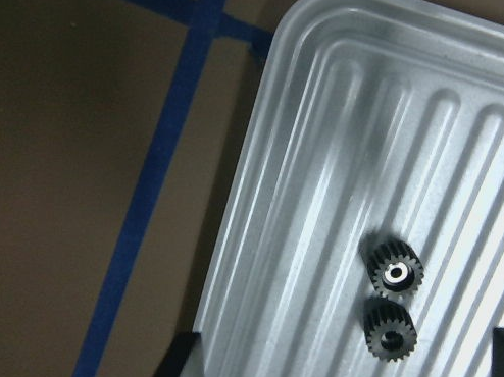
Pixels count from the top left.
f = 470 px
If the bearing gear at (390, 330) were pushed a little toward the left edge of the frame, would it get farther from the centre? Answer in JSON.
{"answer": "no"}

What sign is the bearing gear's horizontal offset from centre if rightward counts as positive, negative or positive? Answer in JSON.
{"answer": "positive"}

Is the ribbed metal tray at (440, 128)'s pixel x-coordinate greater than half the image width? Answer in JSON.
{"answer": "yes"}

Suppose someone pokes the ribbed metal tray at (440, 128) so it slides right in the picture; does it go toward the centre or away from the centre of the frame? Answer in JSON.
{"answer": "away from the centre"}

